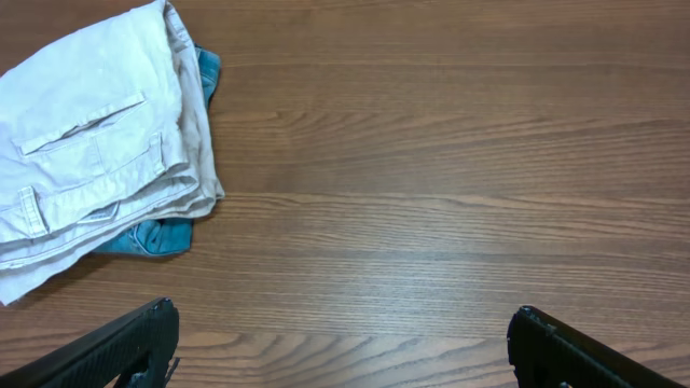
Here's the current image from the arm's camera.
Test item: indicate whether the cloth at pixel x=106, y=152 is located left or right of the gripper.
left

Let me know the depth of the cloth at pixel x=106, y=152. Use cm.
36.8

